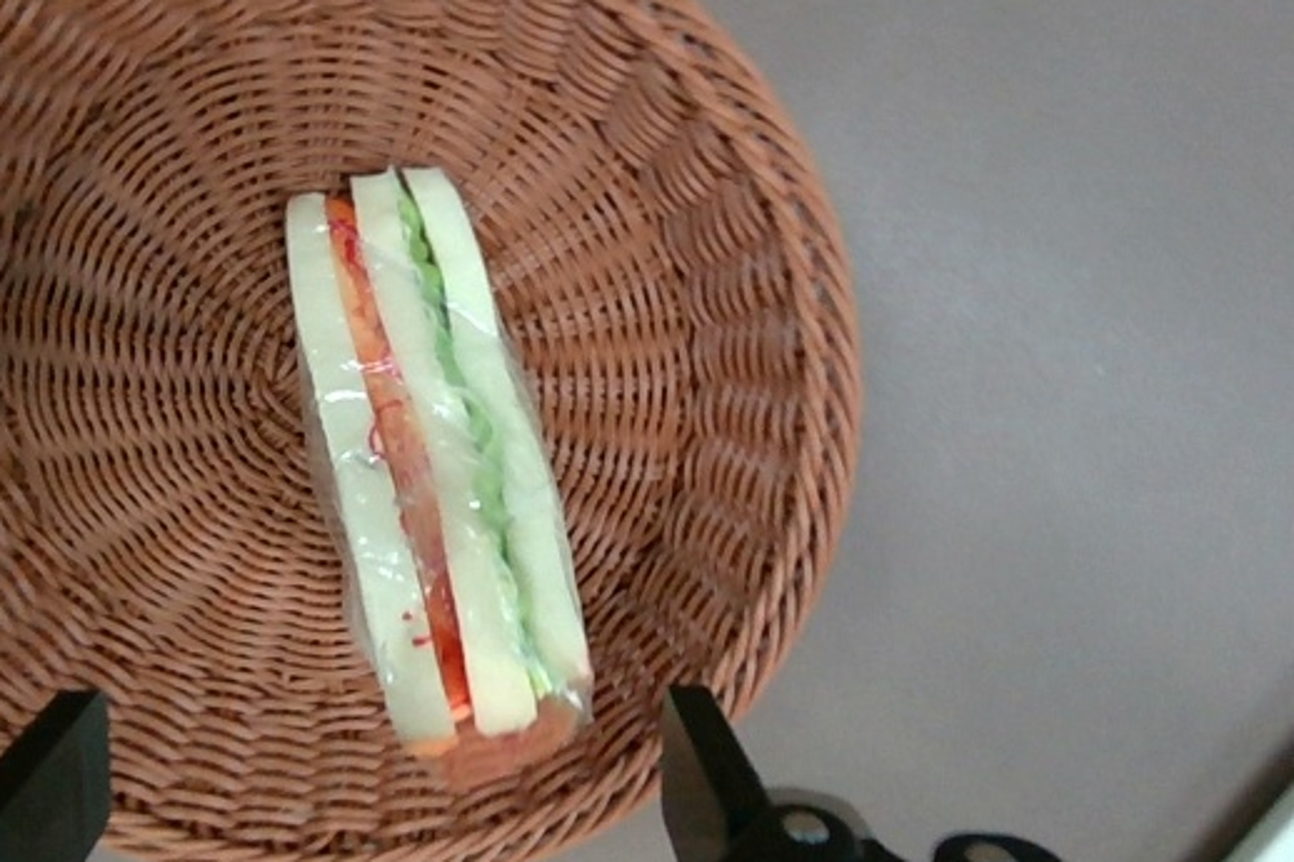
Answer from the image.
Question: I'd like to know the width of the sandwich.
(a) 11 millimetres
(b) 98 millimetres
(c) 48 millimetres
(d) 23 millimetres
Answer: c

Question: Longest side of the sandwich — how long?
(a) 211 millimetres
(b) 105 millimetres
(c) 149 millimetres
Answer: c

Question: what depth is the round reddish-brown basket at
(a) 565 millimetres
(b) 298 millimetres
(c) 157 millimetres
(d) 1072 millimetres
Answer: b

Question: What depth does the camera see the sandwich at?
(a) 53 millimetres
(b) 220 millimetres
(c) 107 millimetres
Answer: b

